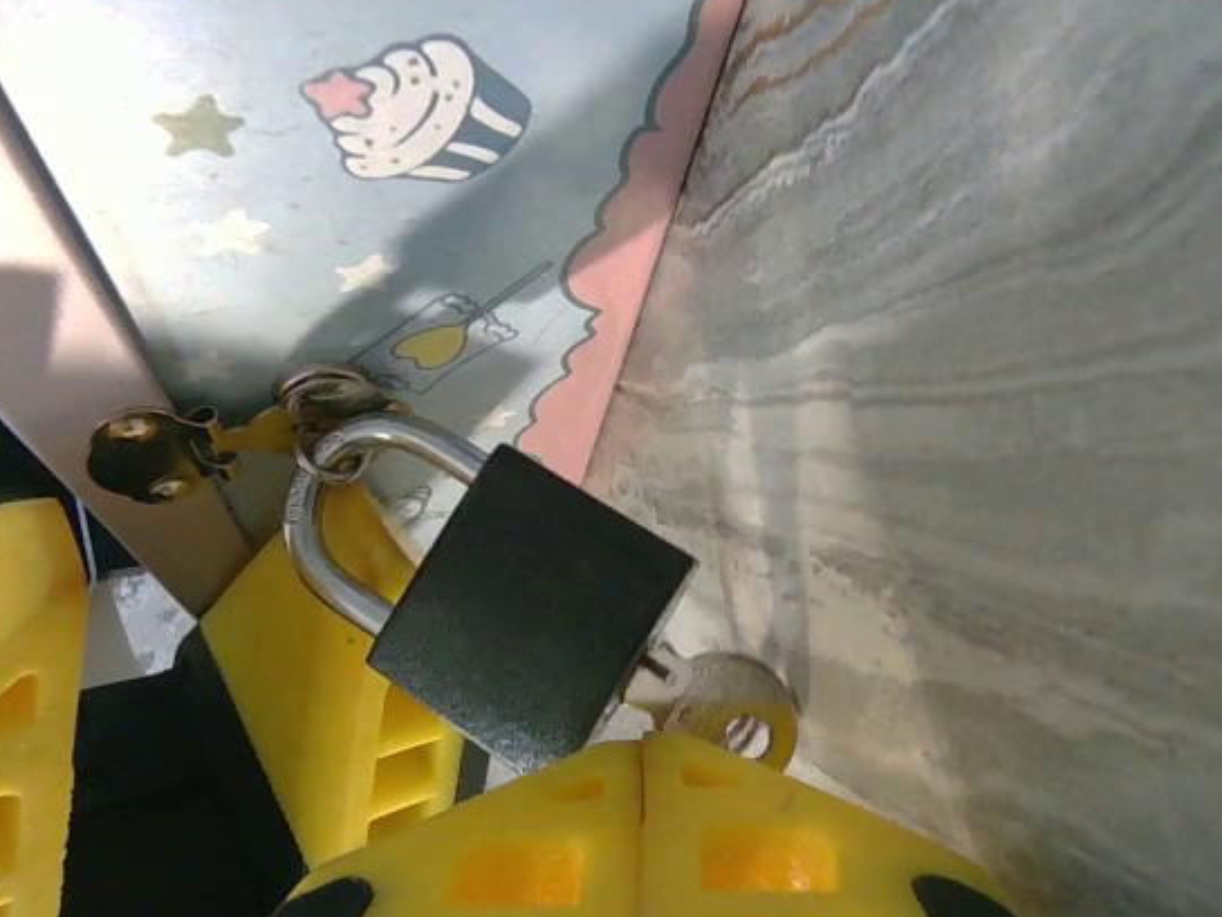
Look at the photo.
**For this image, determine the depth of the silvery key at column 720, row 700.**
Roughly 10 cm.

**How wide is the small padlock at column 530, row 615, so I know how far to open the claw?**
Looks like 3 cm.

**How far is the small padlock at column 530, row 615 from the silvery shackle at column 323, row 503?**
Roughly 3 cm in a straight line.

